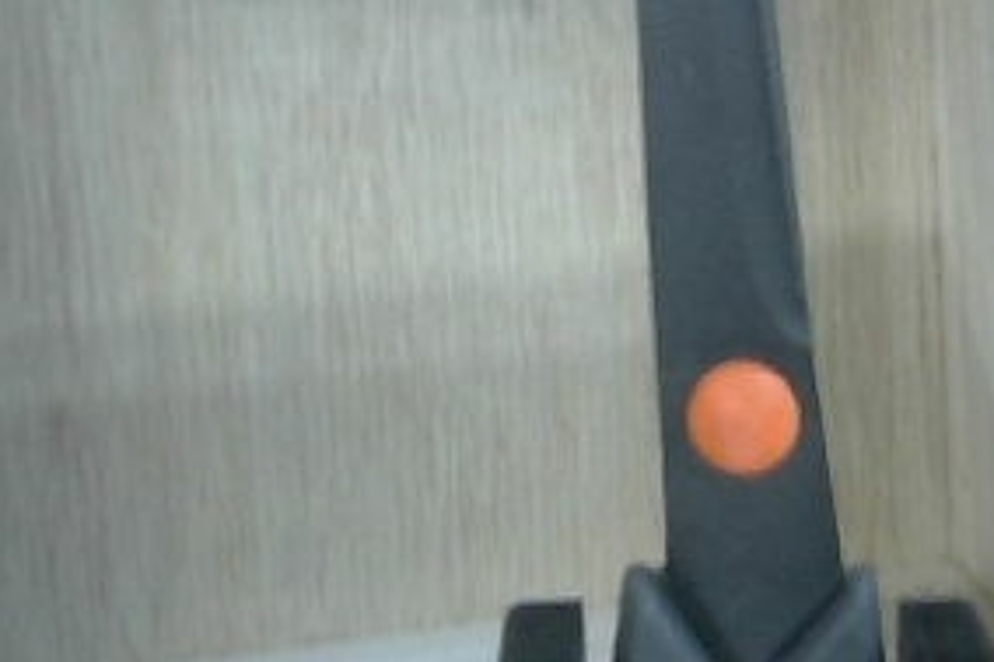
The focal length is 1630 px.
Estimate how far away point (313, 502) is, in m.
0.251
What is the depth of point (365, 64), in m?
0.243
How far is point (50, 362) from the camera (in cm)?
24.1
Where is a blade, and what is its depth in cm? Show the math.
Position in the image: (747, 541)
Edge pixels: (643, 77), (779, 69)
Size in the image = √((779 - 643)² + (77 - 69)²) = 136 px
Real size ≈ 1.2 cm
Depth = focal length × real size / size in the image = 1630 × 1.2 / 136 = 14.4 cm
